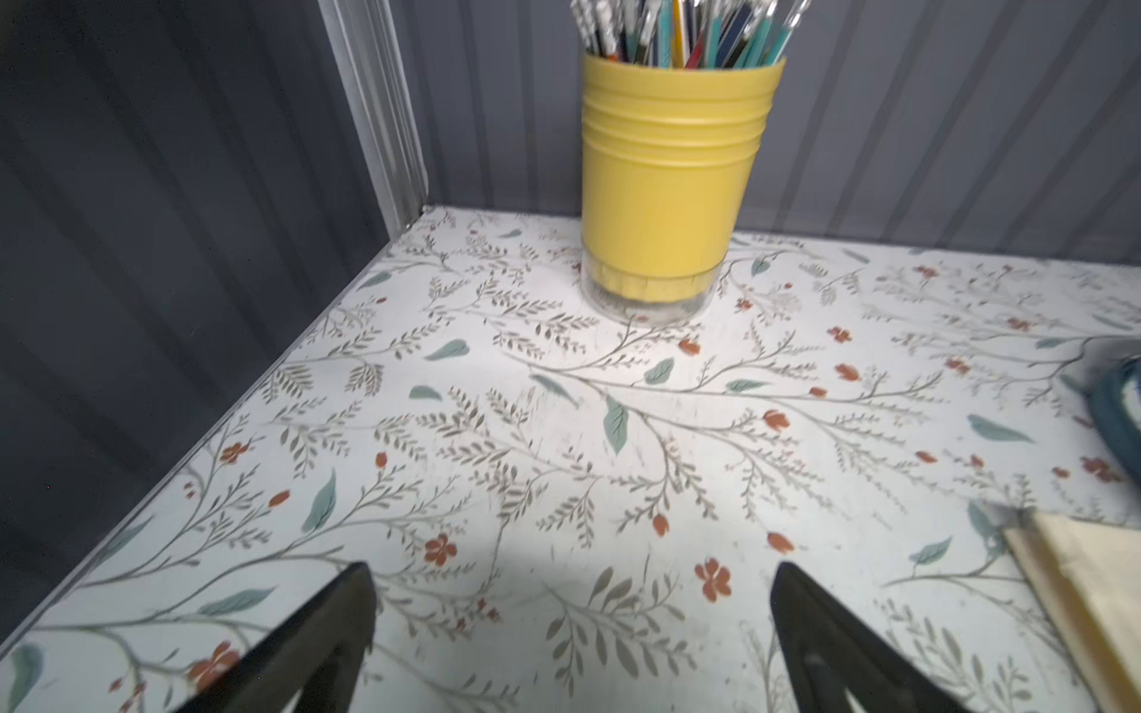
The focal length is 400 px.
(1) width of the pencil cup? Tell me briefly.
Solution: Close to 99 mm.
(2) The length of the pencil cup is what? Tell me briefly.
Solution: I'd guess 150 mm.
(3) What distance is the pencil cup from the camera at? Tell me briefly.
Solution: I'd estimate 203 mm.
